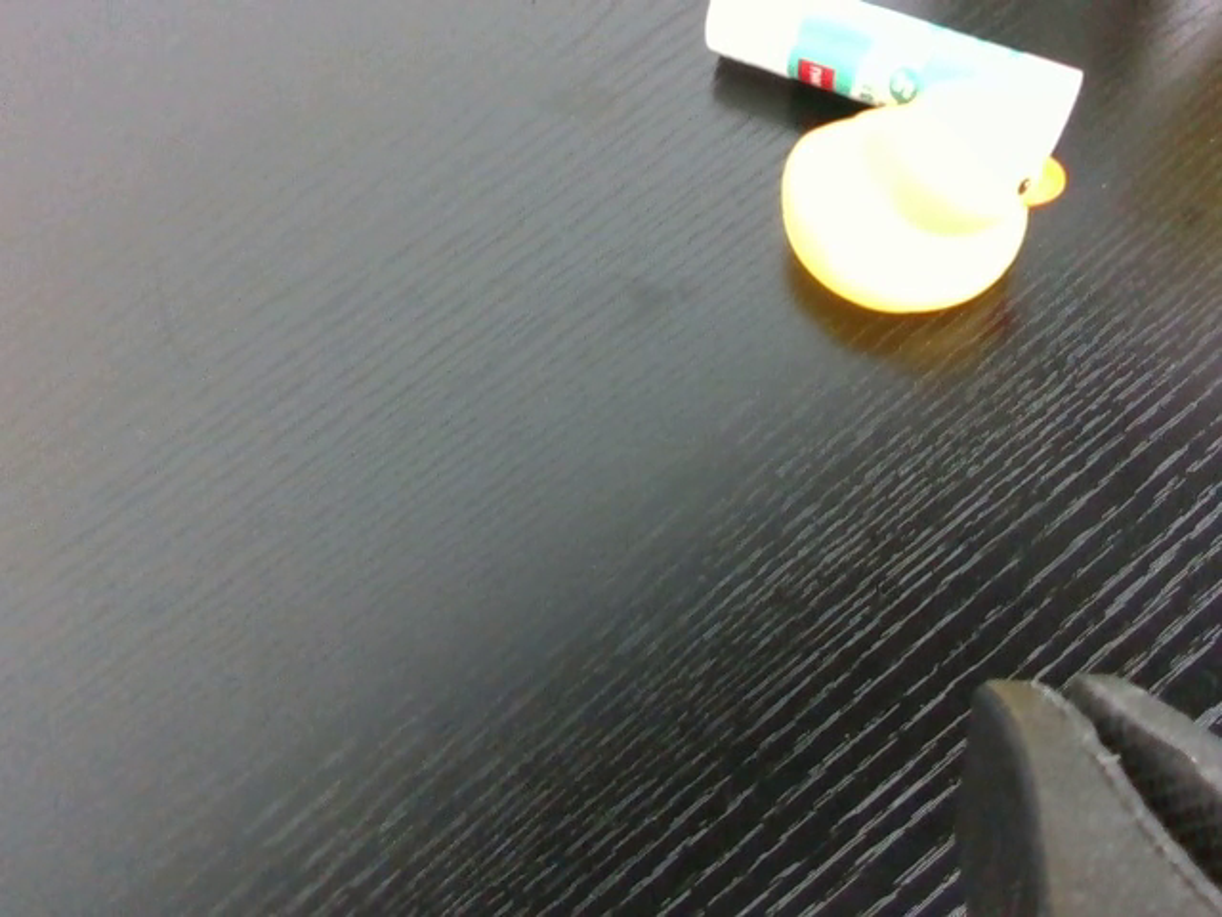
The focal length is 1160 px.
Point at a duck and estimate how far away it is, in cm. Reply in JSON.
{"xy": [909, 199], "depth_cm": 21.6}
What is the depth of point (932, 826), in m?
0.198
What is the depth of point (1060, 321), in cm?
23.3
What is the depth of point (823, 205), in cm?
22.9
